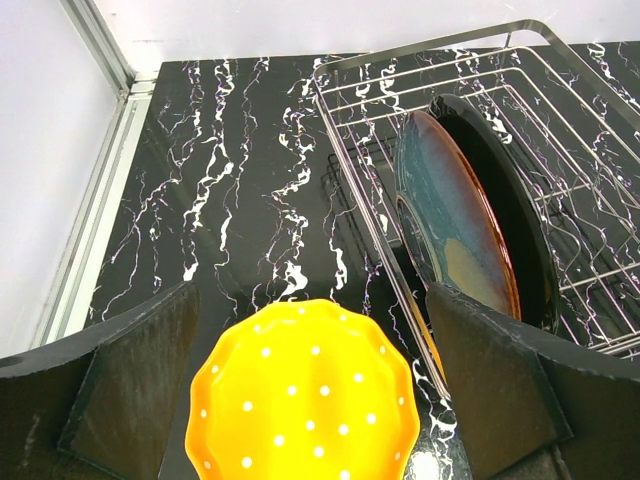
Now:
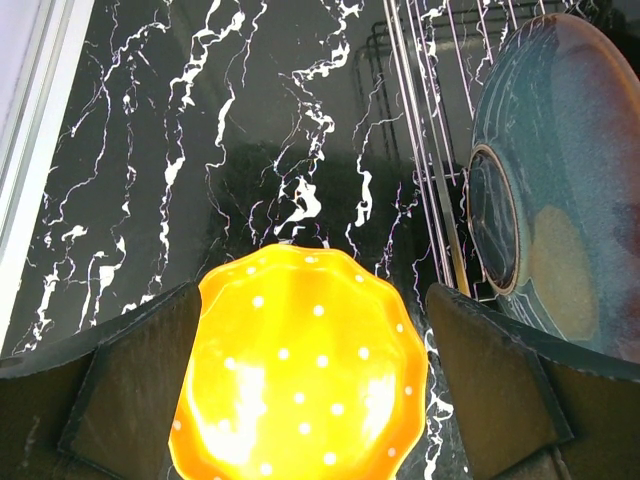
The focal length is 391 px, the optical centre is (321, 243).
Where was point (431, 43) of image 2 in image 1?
[367, 157]
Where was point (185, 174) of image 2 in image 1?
[199, 274]
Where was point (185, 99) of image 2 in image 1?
[195, 223]
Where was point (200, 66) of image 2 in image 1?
[204, 200]
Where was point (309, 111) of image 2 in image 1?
[287, 215]
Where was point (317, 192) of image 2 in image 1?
[302, 270]
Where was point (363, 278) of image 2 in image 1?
[346, 316]
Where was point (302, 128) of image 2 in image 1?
[284, 227]
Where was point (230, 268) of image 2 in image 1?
[240, 328]
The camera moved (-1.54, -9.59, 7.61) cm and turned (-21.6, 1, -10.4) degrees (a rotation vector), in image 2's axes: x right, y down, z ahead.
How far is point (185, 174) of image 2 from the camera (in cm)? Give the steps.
In image 1: (199, 274)
Lens distortion: small
With the camera's turn undone = (199, 274) rotated by (21.6, -1, 10.4) degrees = (195, 98)
Shift in y = 98 - 174 = -76 px
Pixels from centre = 98 - 243 = -145 px
Depth = (focal length * move down - pixels from centre * move ahead) / shift = (391 * (-9.59) - (-145) * 7.61) / (-76) = (-3749.69 - (-1103.45)) / (-76) = -2646.24 / (-76) = 34.8 cm
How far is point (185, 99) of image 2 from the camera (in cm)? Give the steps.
In image 1: (195, 223)
Lens distortion: small
With the camera's turn undone = (195, 223) rotated by (21.6, -1, 10.4) degrees = (194, 38)
Shift in y = 38 - 99 = -61 px
Pixels from centre = 38 - 243 = -205 px
Depth = (focal length * move down - pixels from centre * move ahead) / shift = (391 * (-9.59) - (-205) * 7.61) / (-61) = (-3749.69 - (-1560.05)) / (-61) = -2189.64 / (-61) = 35.9 cm
